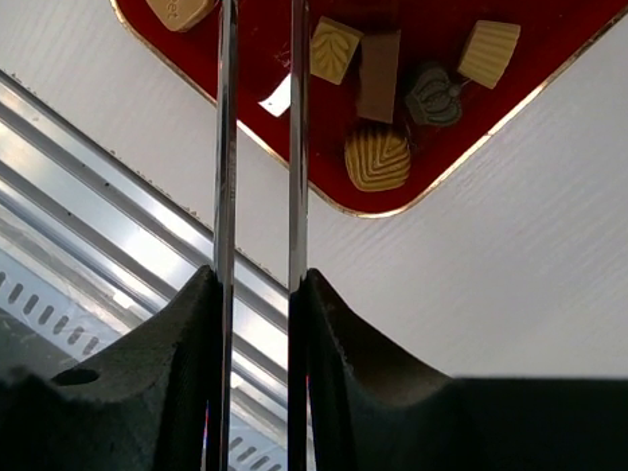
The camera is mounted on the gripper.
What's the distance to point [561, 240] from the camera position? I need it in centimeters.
about 26.2 cm
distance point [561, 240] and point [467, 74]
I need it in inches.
about 3.9 in
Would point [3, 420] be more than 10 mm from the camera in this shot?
yes
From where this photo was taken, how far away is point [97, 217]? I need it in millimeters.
about 276 mm
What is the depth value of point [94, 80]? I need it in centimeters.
about 24.3 cm
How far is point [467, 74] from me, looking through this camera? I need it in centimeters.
about 21.7 cm
